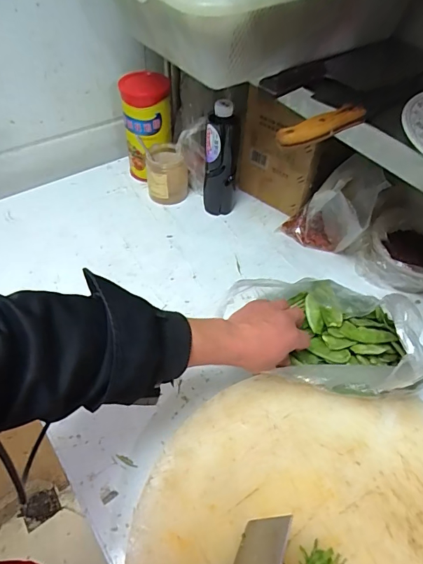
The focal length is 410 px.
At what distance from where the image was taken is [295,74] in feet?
1.899

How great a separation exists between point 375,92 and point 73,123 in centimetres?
65.6

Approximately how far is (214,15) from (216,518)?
57.3cm

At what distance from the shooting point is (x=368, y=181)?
76.8 centimetres

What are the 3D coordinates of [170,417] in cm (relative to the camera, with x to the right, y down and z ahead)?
(-5.8, 19.3, 58.4)

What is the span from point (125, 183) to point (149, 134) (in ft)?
0.433

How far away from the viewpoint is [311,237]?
811mm

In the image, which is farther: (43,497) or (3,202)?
(43,497)

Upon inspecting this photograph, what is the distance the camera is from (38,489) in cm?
127.9

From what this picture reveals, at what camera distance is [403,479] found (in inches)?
19.54

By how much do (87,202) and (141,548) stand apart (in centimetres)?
65.9

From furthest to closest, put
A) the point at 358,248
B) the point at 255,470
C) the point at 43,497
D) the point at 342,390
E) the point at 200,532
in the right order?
the point at 43,497 → the point at 358,248 → the point at 342,390 → the point at 255,470 → the point at 200,532

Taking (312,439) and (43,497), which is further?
(43,497)

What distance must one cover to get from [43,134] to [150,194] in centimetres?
27.1

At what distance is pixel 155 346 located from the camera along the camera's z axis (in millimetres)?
376

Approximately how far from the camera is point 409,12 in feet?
2.292

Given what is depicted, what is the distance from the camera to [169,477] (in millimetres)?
484

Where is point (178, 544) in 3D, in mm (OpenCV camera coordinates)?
(-36, 283, 443)

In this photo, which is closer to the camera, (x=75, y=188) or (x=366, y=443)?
(x=366, y=443)

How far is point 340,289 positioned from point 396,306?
0.626 feet

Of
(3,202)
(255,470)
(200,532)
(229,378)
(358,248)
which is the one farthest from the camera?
(3,202)

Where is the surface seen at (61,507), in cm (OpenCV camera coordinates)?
(-45.7, 69.1, 125.6)

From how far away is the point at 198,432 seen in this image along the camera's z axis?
51.9 cm
